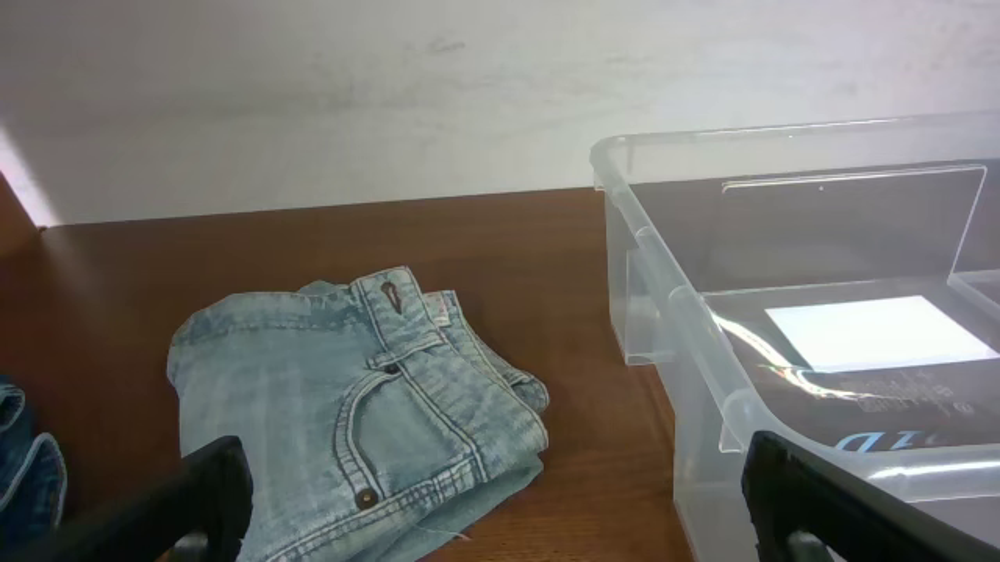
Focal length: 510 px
To slide the teal garment at (346, 373) away from the centre of the photo, which side of it should you push on, right or left?
Answer:
Right
To push the container at (803, 234) off the nearer of the photo's left and right edges, which side of it do I poke, right or left?
Answer:
Left
Which way does the teal garment at (346, 373) travel if it's shoved inward, toward the photo's middle, right or left?
Answer:
Right
